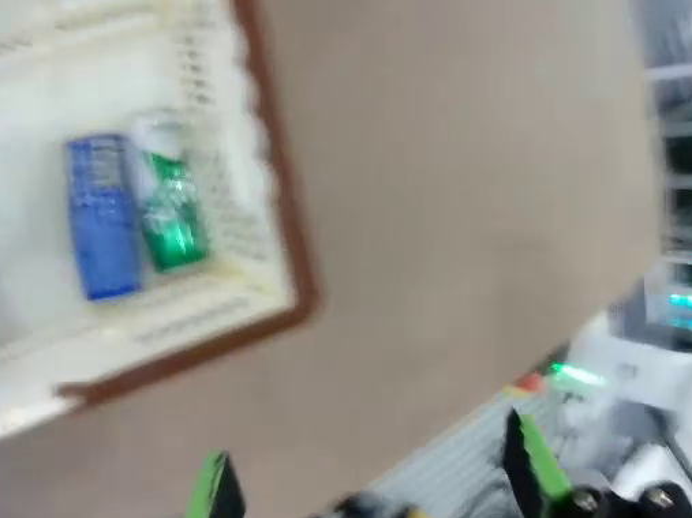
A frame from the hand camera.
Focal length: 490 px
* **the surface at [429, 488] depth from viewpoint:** 0.906 m
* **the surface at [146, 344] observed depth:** 0.260 m
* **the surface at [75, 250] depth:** 0.377 m
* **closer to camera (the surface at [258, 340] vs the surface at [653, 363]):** The surface at [258, 340]
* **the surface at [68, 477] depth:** 0.402 m
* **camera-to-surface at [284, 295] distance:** 0.275 m
